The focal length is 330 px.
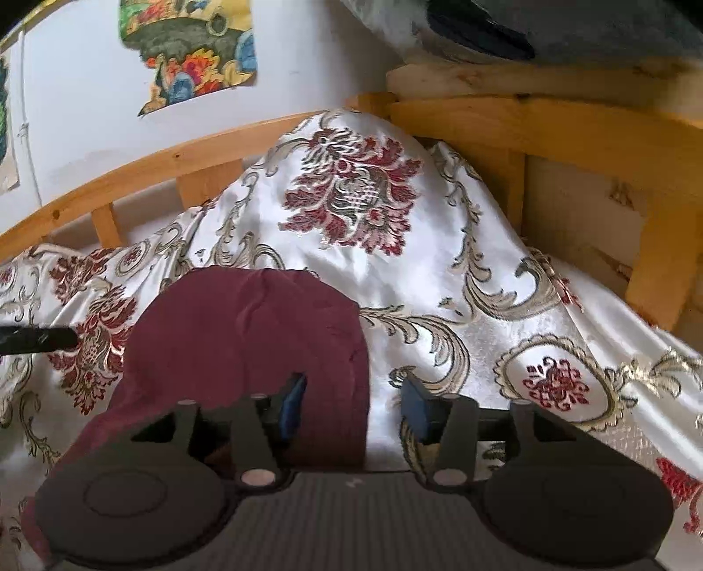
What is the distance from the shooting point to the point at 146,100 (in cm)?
42.8

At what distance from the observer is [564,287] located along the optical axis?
21.0 centimetres

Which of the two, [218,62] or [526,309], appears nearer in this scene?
[526,309]

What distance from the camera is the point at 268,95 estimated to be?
498 mm

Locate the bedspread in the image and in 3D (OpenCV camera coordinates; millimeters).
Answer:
(439,272), at (72, -29, 277)

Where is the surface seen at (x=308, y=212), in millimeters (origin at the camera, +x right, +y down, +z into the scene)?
(-49, -95, 324)

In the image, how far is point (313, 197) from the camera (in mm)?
332

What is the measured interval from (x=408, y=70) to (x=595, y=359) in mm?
485

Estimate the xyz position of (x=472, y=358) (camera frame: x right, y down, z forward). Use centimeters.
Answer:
(7.3, 3.3, 19.6)

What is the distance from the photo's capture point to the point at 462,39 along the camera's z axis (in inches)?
7.17

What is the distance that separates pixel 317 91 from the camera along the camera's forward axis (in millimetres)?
516

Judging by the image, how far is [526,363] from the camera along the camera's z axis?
0.572ft

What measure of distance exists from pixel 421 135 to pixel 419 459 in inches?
16.06

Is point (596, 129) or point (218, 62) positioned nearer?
point (596, 129)

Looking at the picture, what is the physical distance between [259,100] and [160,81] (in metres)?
0.207

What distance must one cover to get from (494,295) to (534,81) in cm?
19.0

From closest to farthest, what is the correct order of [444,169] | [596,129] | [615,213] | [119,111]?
[596,129] < [615,213] < [444,169] < [119,111]

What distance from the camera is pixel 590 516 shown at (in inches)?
1.48
